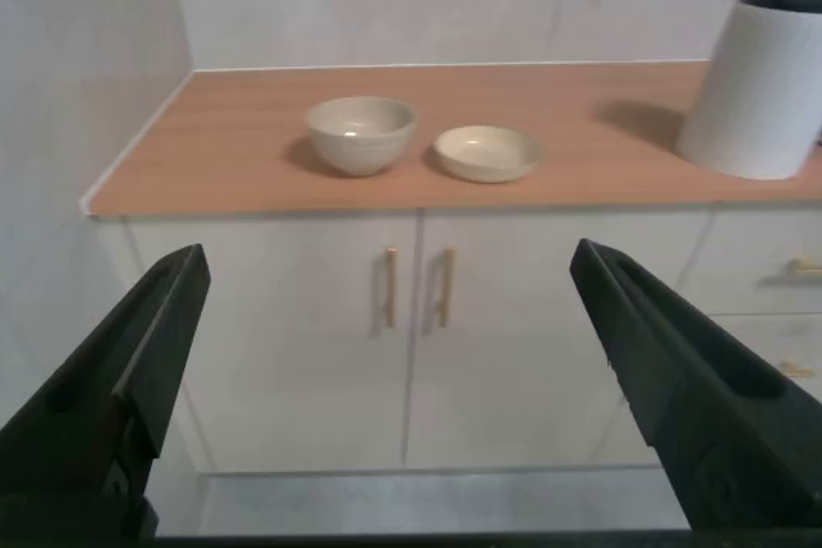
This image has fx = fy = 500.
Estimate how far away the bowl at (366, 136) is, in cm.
59.1
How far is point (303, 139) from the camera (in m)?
0.723
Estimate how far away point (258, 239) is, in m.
0.620
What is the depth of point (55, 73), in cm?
51.3
